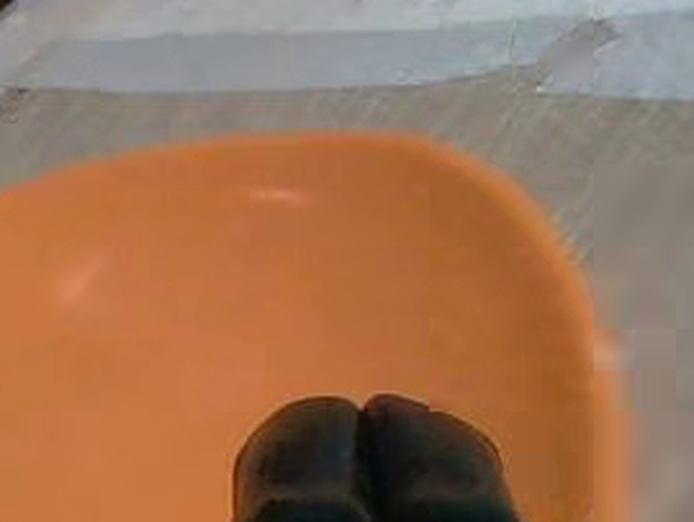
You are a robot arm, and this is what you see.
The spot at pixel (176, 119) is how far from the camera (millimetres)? 238 millimetres from the camera.
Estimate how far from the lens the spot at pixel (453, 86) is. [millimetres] It's roughly 189 millimetres from the lens.
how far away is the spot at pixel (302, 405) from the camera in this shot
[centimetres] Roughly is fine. It's 10 centimetres away.
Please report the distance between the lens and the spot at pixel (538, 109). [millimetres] That's 171 millimetres.
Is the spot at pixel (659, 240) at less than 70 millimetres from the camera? no
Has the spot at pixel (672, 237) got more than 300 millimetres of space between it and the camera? no
